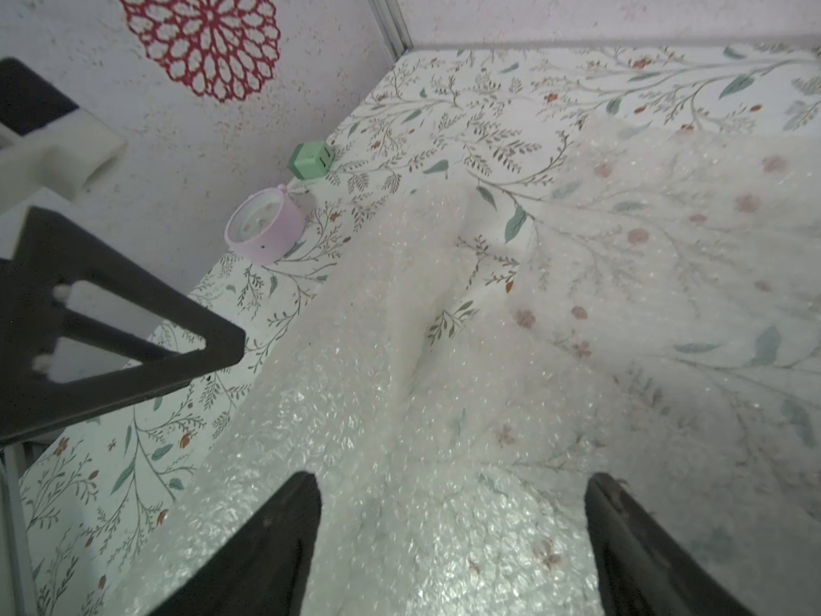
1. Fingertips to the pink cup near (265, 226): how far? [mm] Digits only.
403
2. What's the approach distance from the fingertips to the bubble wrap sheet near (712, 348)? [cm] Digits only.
11.8
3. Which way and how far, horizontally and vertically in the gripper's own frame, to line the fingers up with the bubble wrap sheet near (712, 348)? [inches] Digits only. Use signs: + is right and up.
[6.2, -1.4]
